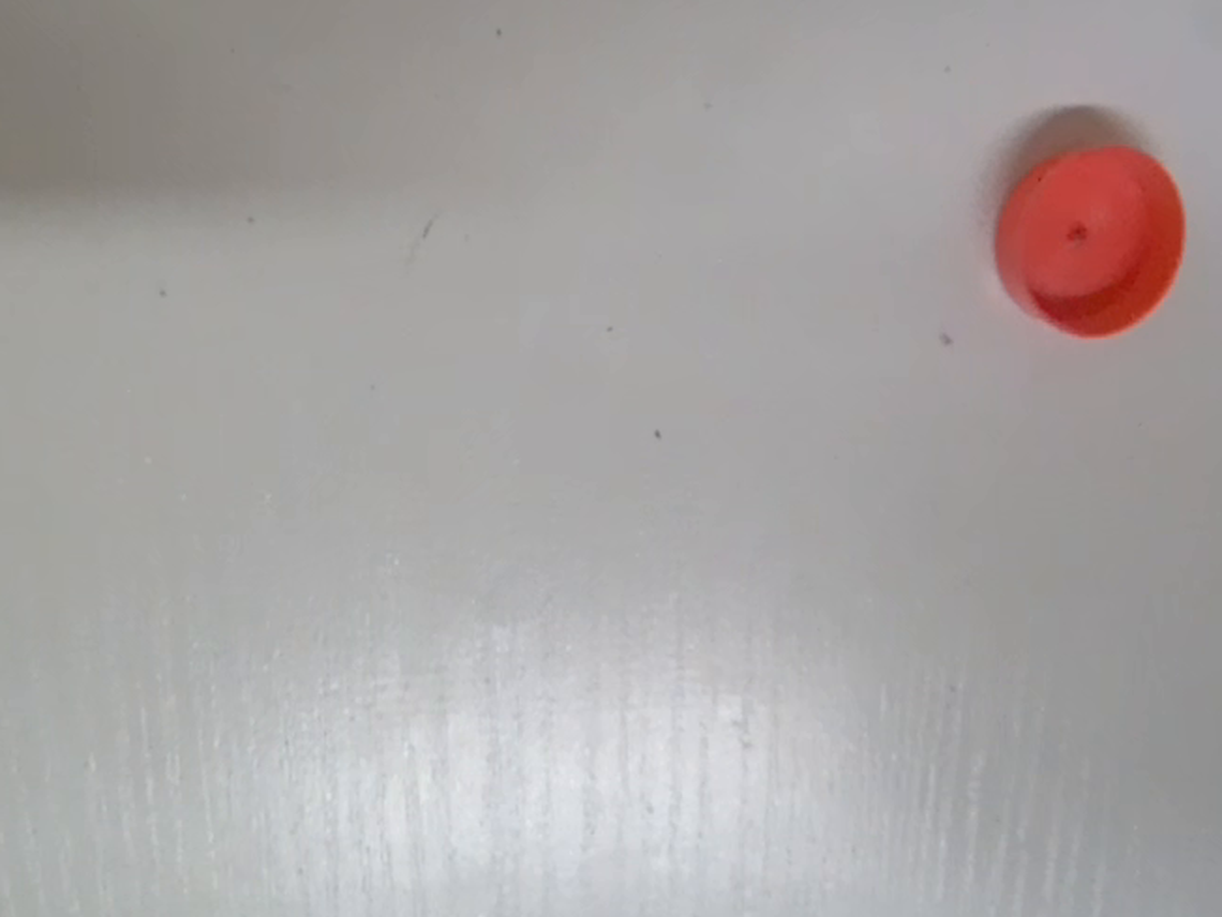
the small red cap seen at (1087, 231) width estimate: 1.1 inches
